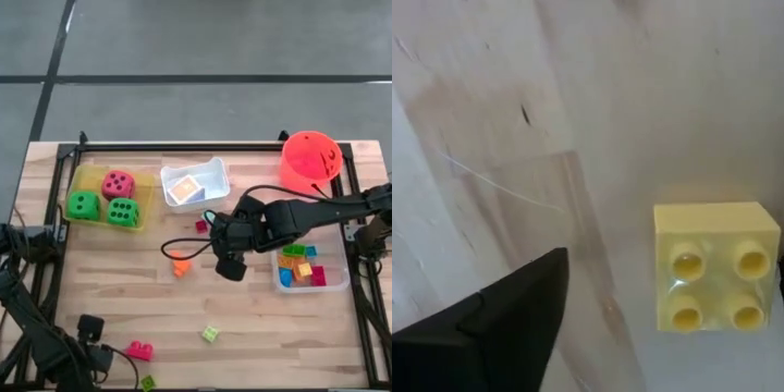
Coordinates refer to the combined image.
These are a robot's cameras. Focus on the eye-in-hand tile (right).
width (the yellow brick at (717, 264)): 3.2 centimeters
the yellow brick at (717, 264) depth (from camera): 9.4 centimeters
